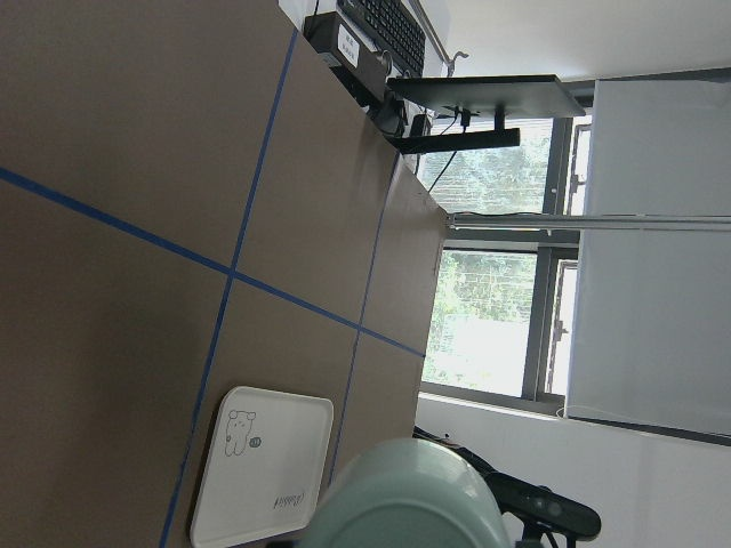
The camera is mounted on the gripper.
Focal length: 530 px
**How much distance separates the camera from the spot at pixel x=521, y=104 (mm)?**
1112

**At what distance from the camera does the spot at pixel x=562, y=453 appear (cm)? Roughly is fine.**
230

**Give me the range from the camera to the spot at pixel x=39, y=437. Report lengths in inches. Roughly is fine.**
20

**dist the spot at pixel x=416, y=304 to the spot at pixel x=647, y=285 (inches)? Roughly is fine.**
62

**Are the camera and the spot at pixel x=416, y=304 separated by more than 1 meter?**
Yes.

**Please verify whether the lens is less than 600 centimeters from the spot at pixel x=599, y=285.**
Yes.

